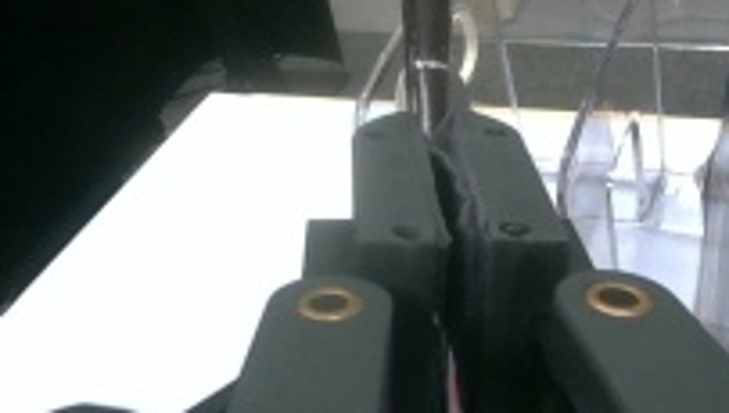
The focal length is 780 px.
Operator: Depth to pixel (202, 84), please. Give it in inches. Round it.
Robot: 71 in.
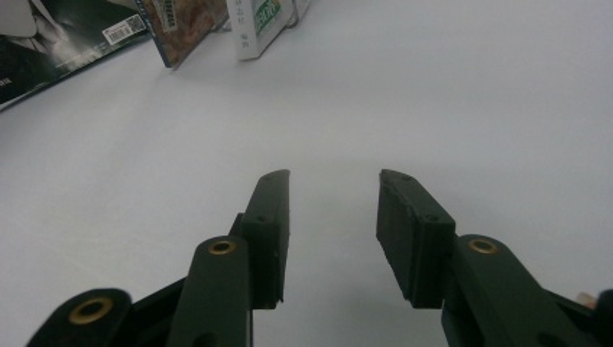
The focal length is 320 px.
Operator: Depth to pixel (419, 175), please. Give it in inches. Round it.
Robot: 6 in.
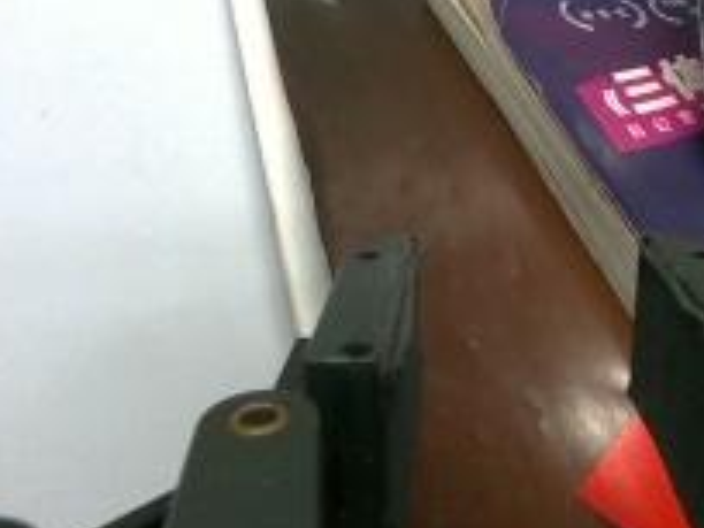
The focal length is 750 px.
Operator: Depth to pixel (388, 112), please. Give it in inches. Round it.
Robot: 7 in.
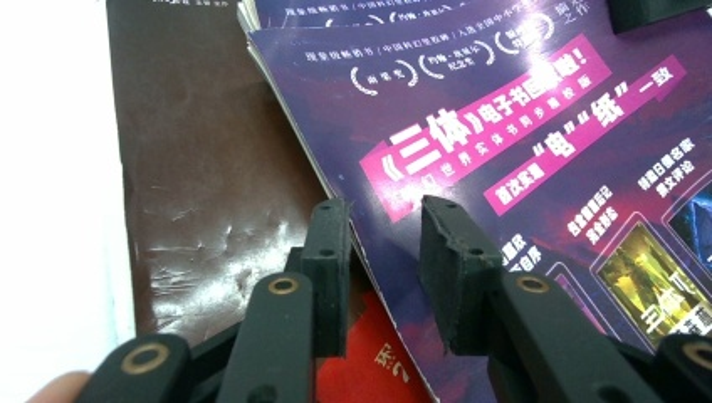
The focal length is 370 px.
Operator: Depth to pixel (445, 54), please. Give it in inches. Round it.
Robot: 6 in.
